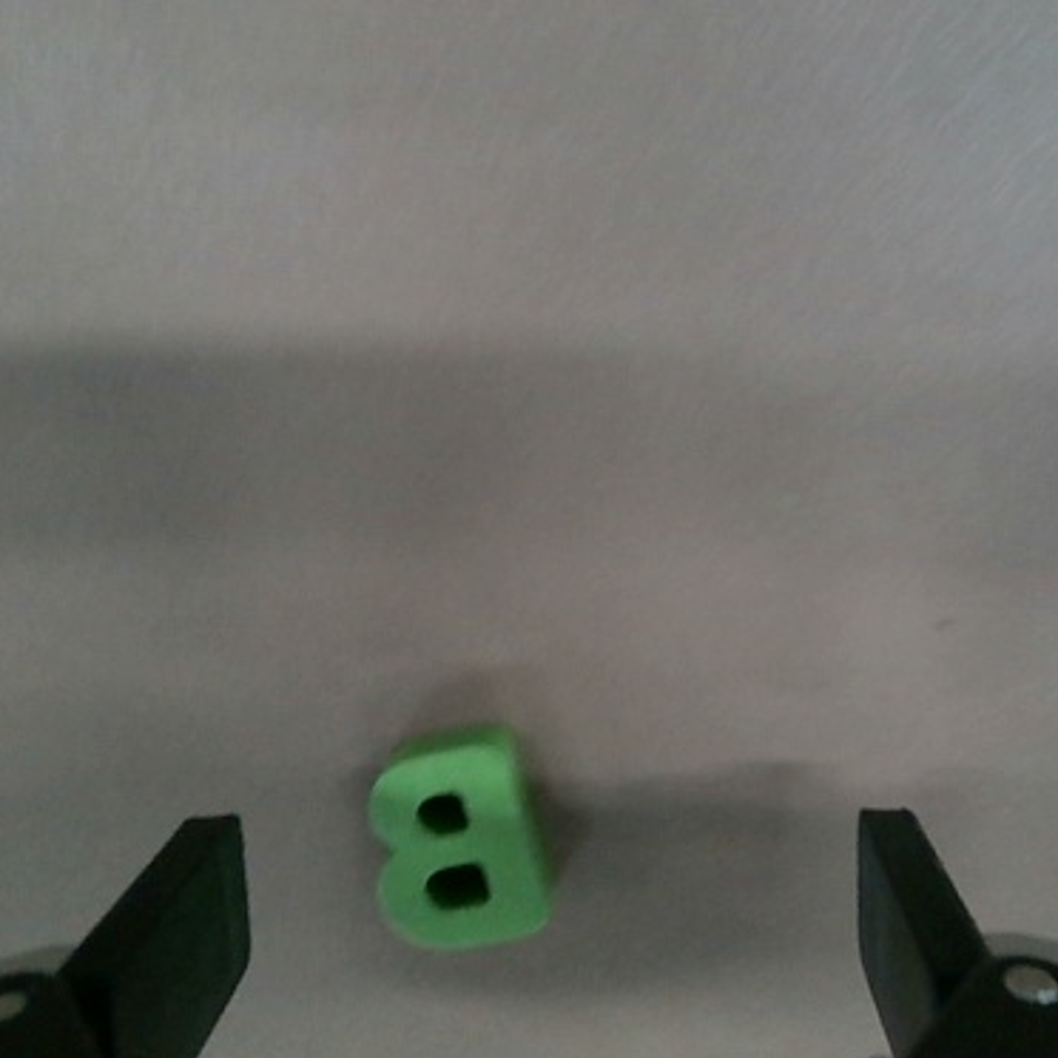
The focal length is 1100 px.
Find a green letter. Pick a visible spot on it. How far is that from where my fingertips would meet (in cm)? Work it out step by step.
Where the fingertips would meet: at (551, 837), depth ≈ 16.4 cm
Green letter: at (462, 885), depth ≈ 16.6 cm
Forward = object depth − fingertip depth = 16.6 − 16.4 = 0.2 cm
Right of the fingertips ≈ -1.4 cm
Down from the fingertips ≈ 0.8 cm
Total distance = √(forward² + right² + down²) = √(0.2² + (-1.4)² + 0.8²) = 1.6 cm
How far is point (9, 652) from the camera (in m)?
0.171
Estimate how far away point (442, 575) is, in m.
0.166
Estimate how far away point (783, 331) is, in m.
0.157
